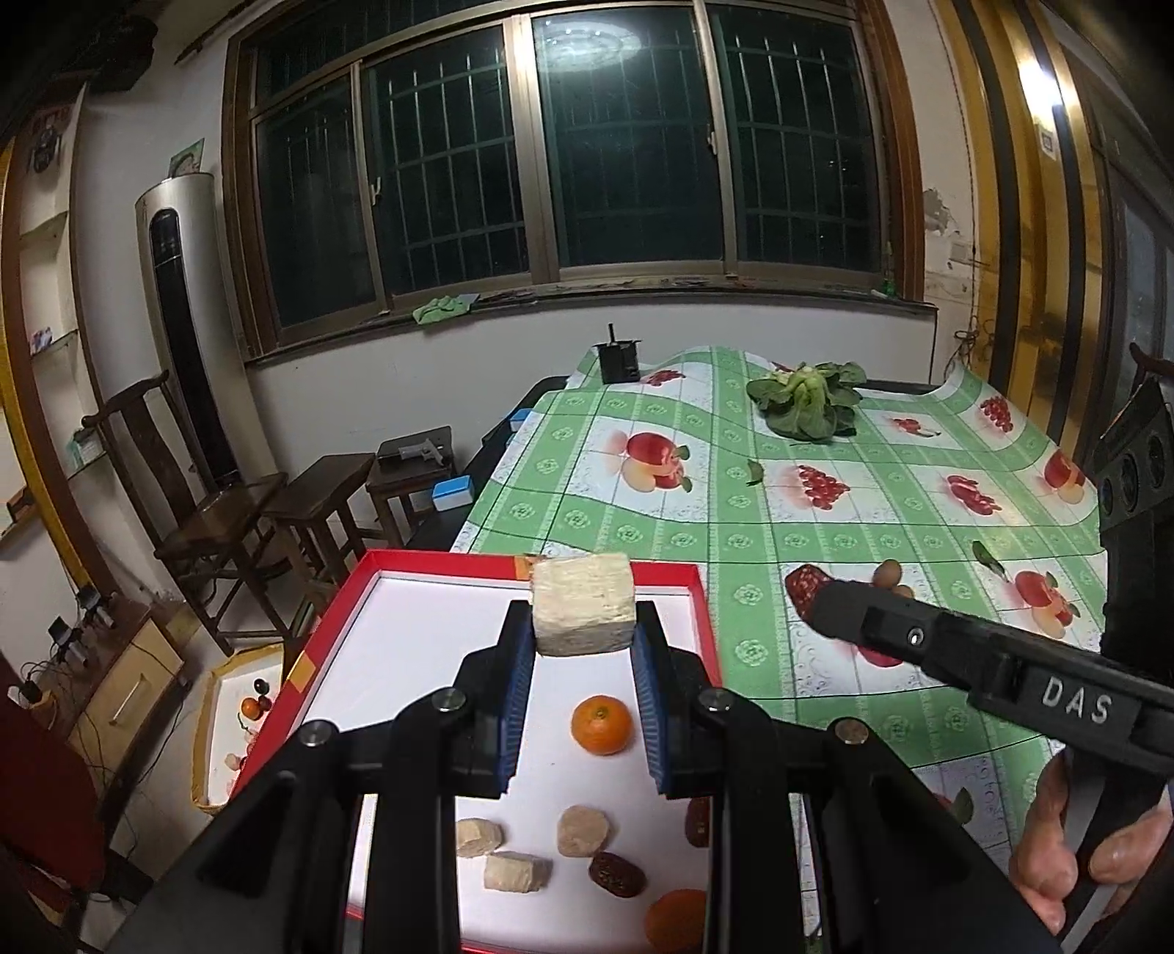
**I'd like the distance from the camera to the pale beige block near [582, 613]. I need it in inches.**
The pale beige block near [582, 613] sits about 4.2 in away.

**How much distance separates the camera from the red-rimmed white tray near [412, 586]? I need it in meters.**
I'd say 0.339 m.

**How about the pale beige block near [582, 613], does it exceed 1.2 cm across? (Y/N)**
Y.

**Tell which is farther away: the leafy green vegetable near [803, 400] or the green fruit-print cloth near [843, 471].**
My answer is the leafy green vegetable.

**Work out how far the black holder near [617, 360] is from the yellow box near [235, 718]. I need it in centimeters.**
The distance is about 82.7 cm.

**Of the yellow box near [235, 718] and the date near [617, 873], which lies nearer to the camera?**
The date.

